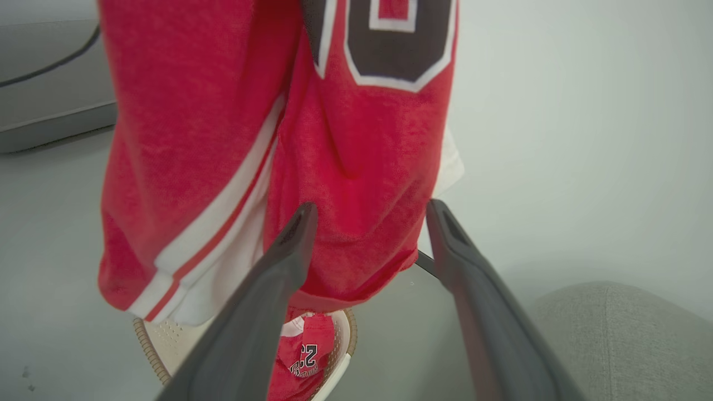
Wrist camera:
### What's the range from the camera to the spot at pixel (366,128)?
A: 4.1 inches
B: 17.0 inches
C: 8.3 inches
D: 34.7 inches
A: 4.1 inches

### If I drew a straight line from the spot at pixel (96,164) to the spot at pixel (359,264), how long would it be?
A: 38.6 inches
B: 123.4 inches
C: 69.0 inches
A: 38.6 inches

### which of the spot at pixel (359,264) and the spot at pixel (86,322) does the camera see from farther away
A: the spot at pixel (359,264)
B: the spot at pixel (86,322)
B: the spot at pixel (86,322)

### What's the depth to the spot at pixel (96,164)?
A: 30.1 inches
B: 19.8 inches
A: 30.1 inches

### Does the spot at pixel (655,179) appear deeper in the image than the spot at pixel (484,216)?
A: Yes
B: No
B: No

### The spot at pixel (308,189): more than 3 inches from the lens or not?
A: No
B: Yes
B: Yes

